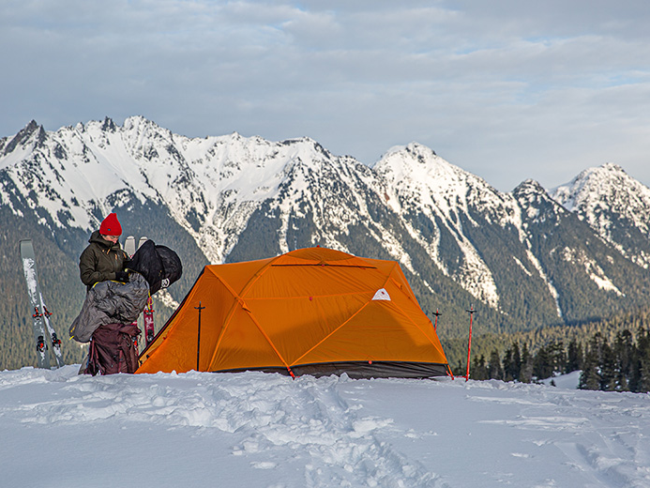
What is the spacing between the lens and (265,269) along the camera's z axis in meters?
15.0

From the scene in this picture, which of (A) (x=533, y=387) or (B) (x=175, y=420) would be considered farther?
(A) (x=533, y=387)

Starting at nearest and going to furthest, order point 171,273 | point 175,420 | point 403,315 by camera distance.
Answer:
point 175,420
point 171,273
point 403,315

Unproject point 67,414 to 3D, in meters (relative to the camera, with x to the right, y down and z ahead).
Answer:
(-3.70, 2.45, 8.08)

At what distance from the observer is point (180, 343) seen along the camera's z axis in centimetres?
1465

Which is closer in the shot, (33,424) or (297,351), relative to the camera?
(33,424)

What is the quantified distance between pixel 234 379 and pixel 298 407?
287 centimetres

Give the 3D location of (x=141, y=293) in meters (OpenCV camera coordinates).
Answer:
(-3.86, 1.04, 11.84)

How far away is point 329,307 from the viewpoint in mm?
15037

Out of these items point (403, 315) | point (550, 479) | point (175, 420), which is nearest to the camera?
point (550, 479)

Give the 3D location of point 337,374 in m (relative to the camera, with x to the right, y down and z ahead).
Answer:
(0.30, 3.27, 14.22)

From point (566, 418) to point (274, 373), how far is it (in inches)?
263

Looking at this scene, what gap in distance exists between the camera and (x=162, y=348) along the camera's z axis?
1458cm

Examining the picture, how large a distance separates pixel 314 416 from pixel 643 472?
4.56 metres

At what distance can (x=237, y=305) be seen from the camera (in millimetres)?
14321

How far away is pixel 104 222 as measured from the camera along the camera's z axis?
11945 millimetres

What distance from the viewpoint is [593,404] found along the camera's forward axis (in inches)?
456

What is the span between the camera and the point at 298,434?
794 cm

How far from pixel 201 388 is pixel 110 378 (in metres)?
1.93

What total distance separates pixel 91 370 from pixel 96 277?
2.07m

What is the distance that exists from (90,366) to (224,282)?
409 cm

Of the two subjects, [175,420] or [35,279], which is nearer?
[175,420]

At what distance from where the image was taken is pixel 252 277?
48.5 feet
